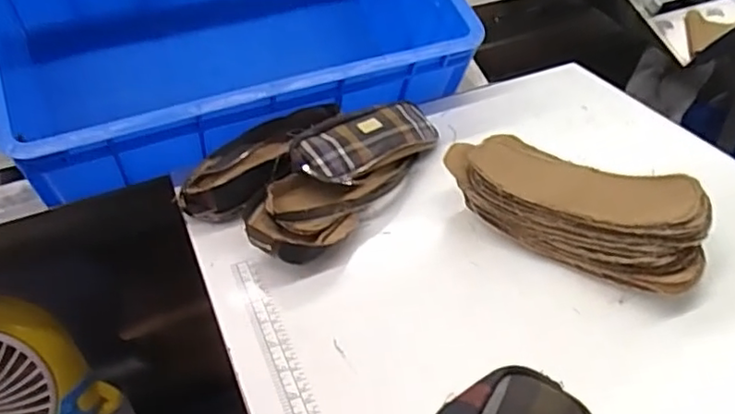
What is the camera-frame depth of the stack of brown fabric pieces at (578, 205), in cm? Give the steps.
Edge pixels: (444, 164), (712, 223)
Real size parallel to the image plane ≈ 24.5 cm
Size in pixels = √((712 − 444)² + (223 − 164)²) = 274 px
Focal length ≈ 610 px
Distance from the camera = focal length × real size / size in pixels = 610 × 24.5 / 274 = 54.5 cm
